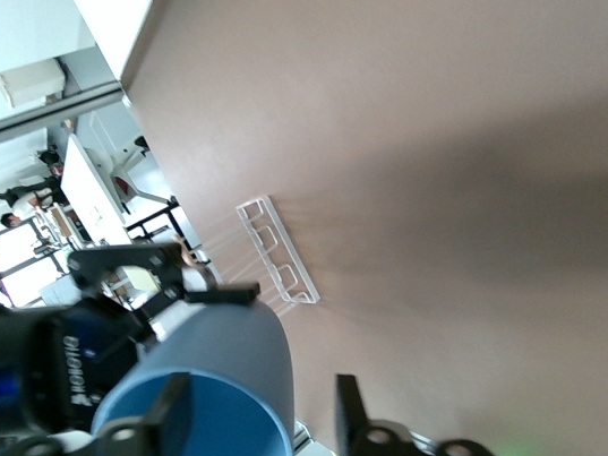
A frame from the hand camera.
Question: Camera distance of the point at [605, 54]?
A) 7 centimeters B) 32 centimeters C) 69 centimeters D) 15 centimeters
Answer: B) 32 centimeters

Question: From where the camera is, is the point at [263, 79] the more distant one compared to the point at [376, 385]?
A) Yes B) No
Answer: B) No

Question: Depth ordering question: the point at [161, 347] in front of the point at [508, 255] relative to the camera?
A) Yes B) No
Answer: A) Yes

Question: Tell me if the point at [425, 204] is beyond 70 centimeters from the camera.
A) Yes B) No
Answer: B) No

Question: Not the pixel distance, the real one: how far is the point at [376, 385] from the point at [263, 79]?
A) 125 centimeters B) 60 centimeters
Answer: B) 60 centimeters

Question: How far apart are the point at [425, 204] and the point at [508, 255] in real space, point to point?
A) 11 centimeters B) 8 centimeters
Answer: A) 11 centimeters

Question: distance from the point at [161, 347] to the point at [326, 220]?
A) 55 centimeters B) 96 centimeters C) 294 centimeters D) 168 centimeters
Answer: A) 55 centimeters

